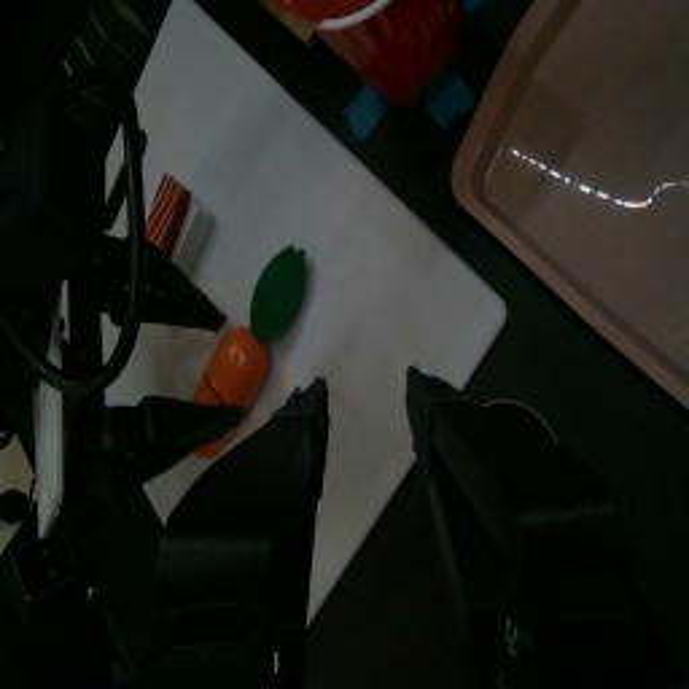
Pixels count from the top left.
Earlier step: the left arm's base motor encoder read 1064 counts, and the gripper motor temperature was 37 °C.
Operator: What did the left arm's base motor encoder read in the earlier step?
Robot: 1064 counts
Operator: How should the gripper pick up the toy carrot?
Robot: Close the jaws gently around the middle of its body and lift it slowly so the pieces don't come apart.
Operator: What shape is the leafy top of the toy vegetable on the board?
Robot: A pointed oval
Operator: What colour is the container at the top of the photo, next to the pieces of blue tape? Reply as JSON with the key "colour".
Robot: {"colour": "red"}
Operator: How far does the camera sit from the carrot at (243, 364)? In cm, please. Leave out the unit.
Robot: 29.3
